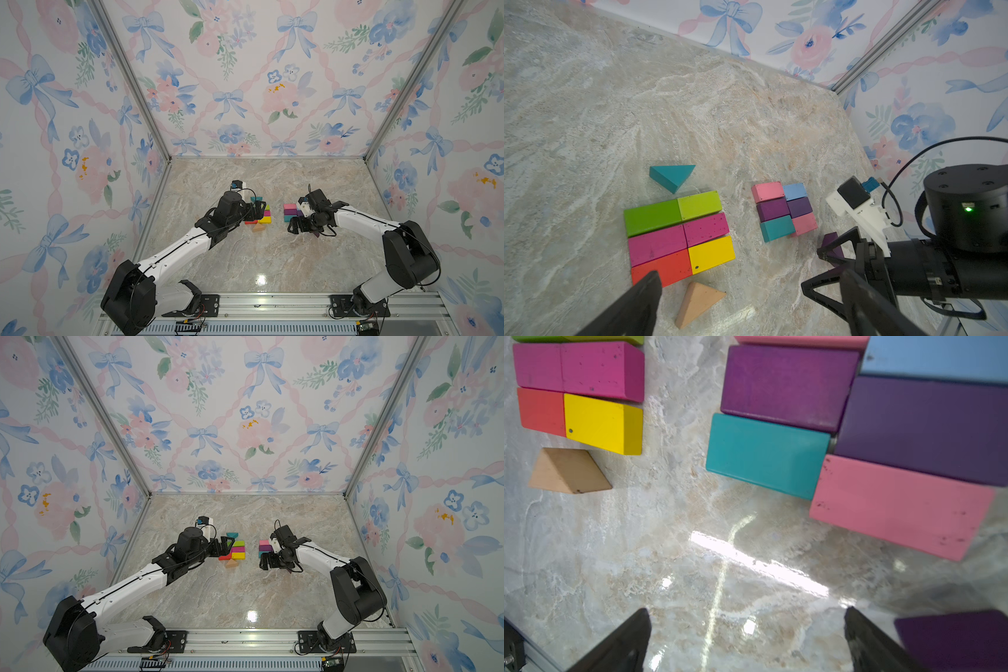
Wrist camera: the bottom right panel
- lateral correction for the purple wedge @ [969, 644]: Right
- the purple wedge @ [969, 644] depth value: 81 mm
